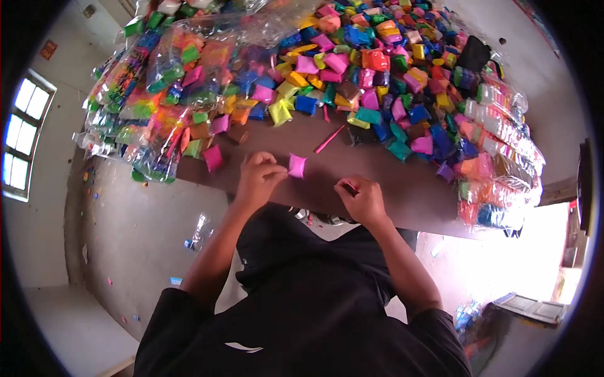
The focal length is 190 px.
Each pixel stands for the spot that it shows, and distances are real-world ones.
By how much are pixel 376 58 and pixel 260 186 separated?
0.42 metres

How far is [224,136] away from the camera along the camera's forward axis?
0.48m

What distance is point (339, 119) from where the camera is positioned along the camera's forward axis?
0.48m

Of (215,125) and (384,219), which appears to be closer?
(384,219)

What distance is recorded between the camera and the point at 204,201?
1.38m

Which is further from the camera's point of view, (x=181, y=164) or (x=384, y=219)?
(x=181, y=164)

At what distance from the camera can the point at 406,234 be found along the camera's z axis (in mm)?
514

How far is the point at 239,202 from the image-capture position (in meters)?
0.40

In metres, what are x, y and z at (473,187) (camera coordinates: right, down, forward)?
(0.463, 0.000, 0.353)

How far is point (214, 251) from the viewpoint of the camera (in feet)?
1.20

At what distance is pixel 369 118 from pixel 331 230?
75.4 centimetres

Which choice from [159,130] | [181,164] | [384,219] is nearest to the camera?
[384,219]

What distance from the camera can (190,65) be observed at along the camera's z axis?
0.40 meters

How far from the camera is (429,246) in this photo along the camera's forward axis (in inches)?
39.51

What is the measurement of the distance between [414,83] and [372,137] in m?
0.20

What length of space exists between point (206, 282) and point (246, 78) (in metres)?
0.52

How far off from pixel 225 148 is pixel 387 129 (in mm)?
434

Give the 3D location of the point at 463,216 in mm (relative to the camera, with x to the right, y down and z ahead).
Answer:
(458, 81, 386)

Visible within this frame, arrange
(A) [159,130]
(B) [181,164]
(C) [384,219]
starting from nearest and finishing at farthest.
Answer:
(C) [384,219] → (A) [159,130] → (B) [181,164]

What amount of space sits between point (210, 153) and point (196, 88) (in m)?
0.19

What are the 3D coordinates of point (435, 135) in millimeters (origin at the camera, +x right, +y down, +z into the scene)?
(381, -143, 422)

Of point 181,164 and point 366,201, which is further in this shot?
point 181,164

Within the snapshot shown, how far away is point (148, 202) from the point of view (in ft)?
4.06
